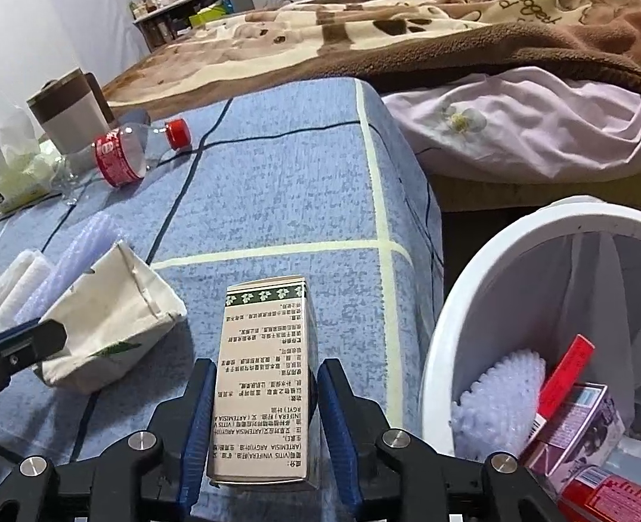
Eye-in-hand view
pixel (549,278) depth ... 0.200 m
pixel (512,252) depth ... 0.180 m
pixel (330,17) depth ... 0.900 m
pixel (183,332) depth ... 0.190 m
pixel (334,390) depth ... 0.099 m
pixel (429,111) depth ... 0.467 m
